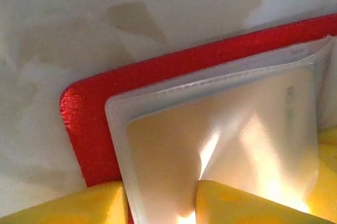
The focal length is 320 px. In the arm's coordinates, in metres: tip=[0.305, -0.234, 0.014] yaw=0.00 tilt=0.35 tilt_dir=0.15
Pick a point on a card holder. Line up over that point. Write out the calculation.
Card holder: at (86, 133)
Spot straight below the gripper: (160, 195)
Gap right in the image ≈ -0.019 m
Gap up in the image ≈ 0.025 m
Image right, in the arm's axes = (cos(yaw), sin(yaw)) = (cos(0.00), sin(0.00)) = (1.000, 0.000)
Image up, in the arm's axes = (-sin(yaw), cos(yaw)) = (0.000, 1.000)
Move = gap right × image right + gap up × image up = -0.019 × (1.000, 0.000) + 0.025 × (0.000, 1.000) = (-0.019, 0.025) m
Goal = tip + move = (0.305, -0.234) + (-0.019, 0.025) = (0.286, -0.209) m
Distance to move = √((-0.019)² + 0.025²) = 0.031 m
Lined up to begin with (within 0.02 m)? 0.031 ≥ 0.02, so no
